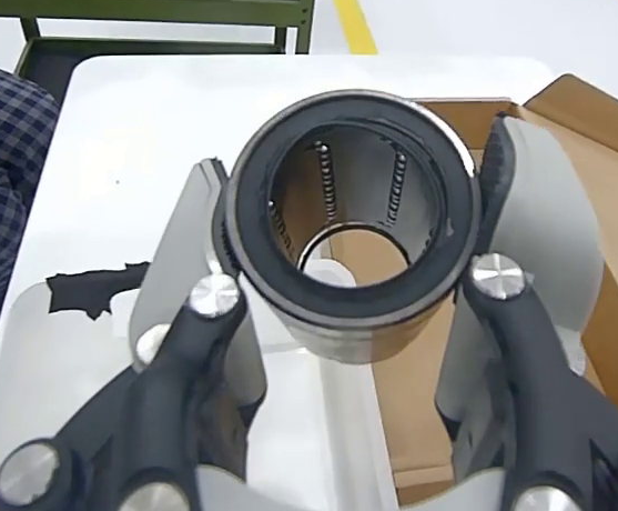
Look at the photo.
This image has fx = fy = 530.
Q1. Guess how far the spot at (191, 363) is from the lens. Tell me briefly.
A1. The distance from the camera to the spot at (191, 363) is 0.085 metres.

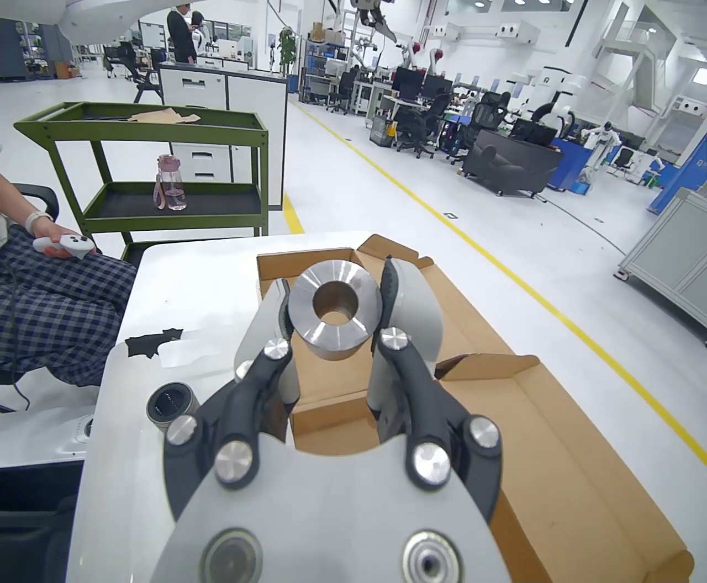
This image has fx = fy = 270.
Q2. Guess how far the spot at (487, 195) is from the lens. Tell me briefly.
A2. The distance from the camera to the spot at (487, 195) is 3.283 metres.

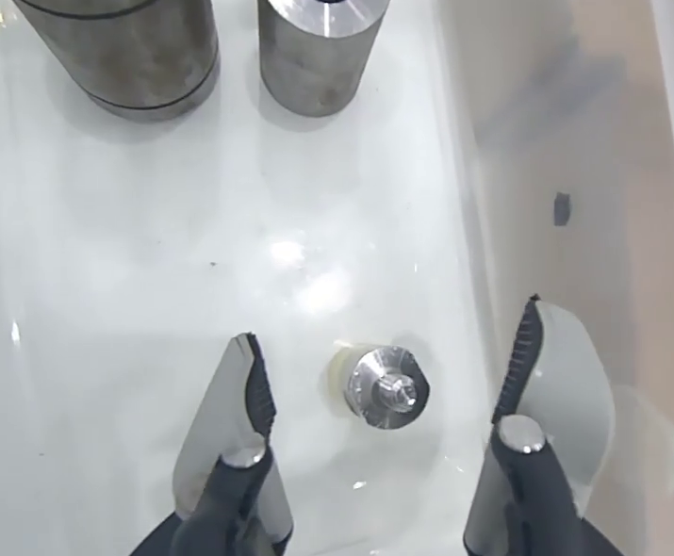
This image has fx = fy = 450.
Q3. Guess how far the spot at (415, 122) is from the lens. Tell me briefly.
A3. The distance from the camera to the spot at (415, 122) is 0.191 metres.

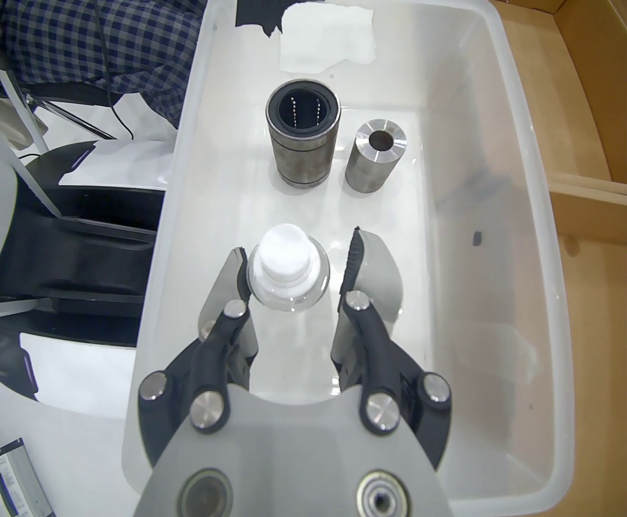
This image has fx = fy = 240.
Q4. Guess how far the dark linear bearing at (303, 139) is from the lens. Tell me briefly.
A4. The distance from the camera to the dark linear bearing at (303, 139) is 0.152 metres.

